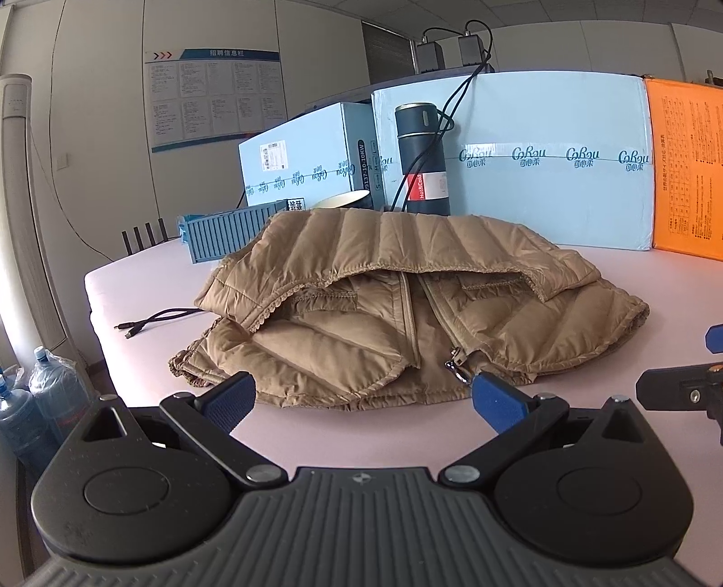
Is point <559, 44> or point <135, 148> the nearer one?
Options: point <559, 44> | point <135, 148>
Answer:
point <135, 148>
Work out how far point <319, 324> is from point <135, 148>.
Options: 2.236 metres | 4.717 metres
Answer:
2.236 metres
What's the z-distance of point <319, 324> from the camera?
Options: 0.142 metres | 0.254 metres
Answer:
0.254 metres
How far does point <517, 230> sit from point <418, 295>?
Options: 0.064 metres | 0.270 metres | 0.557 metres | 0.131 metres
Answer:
0.131 metres
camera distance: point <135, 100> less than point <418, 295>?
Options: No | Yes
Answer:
No
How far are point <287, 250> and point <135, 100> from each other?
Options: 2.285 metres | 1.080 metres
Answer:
2.285 metres
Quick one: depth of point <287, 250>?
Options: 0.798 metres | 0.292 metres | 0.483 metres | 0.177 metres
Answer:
0.292 metres
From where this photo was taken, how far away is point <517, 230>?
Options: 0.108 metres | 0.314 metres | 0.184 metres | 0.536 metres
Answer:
0.314 metres
